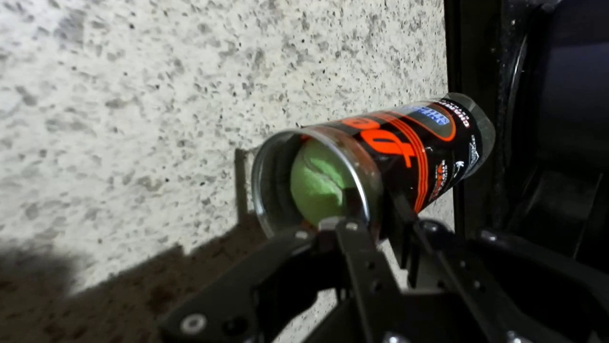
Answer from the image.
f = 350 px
i need the depth for the green ball at (319, 178)
(in m)
=> ~0.178 metres
Let me know the depth of the point at (578, 82). (in m)
=> ~0.397 metres
Measure the point at (329, 66) to the green ball at (319, 178), straight line. (in m)
=> ~0.100 metres
I want to know how far the point at (155, 125) is from the camera. (in m)
=> ~0.164 metres
Using depth, how far is the point at (197, 75) from the point at (155, 125)? (in m)
=> ~0.033 metres
What is the distance between the camera and the point at (197, 75)? (in m)
=> ~0.173 metres
How far from the point at (586, 133) is the point at (578, 82)? (in m)
=> ~0.063 metres
